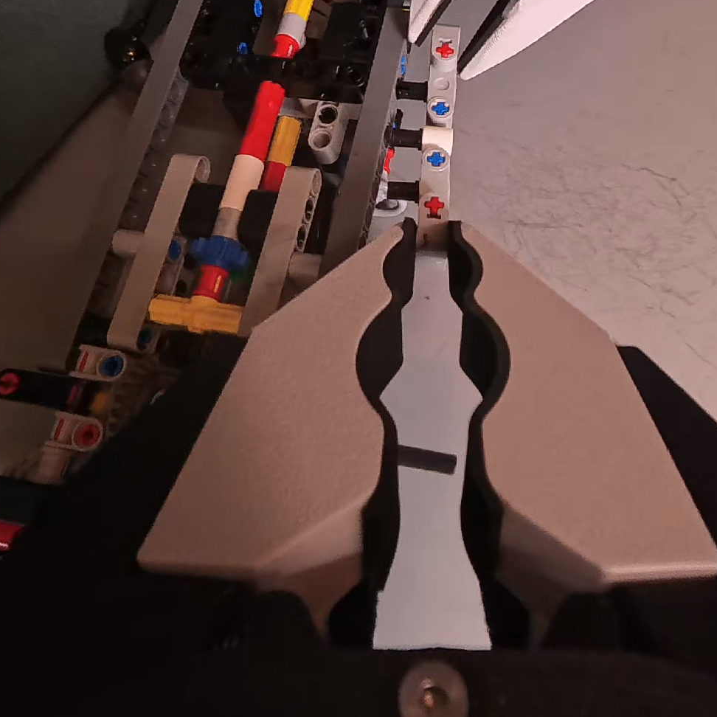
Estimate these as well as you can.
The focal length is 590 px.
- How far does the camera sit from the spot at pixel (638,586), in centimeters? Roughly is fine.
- around 6 centimeters
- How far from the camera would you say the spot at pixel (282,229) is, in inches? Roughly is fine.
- around 6 inches
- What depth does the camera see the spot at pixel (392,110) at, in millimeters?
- around 155 millimeters
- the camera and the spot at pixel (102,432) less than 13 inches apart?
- yes
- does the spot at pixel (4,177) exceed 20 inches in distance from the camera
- no
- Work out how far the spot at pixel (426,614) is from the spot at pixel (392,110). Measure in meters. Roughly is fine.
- around 0.15 meters
